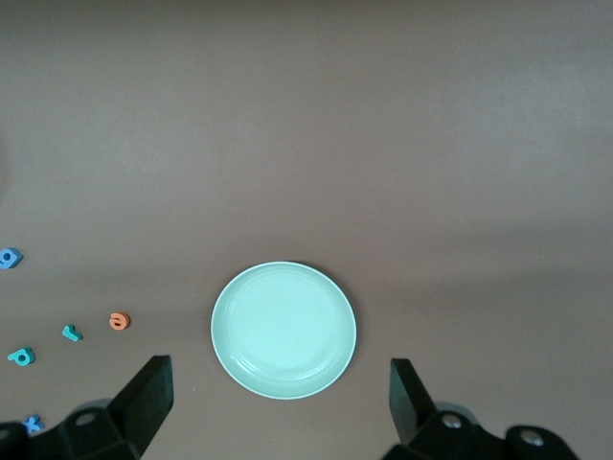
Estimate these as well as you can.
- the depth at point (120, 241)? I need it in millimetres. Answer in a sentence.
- The distance between the lens and point (120, 241) is 522 mm.
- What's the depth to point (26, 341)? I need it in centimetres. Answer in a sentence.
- Point (26, 341) appears at a camera distance of 55.4 cm.
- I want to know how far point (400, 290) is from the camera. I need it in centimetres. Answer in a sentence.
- Point (400, 290) has a depth from the camera of 50.9 cm.
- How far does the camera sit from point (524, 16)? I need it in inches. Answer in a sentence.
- In this image, the depth of point (524, 16) is roughly 17.7 in.
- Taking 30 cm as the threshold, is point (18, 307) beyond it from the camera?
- Yes.
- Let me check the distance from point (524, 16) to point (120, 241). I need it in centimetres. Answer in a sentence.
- The estimated distance from point (120, 241) to point (524, 16) is 60.3 cm.
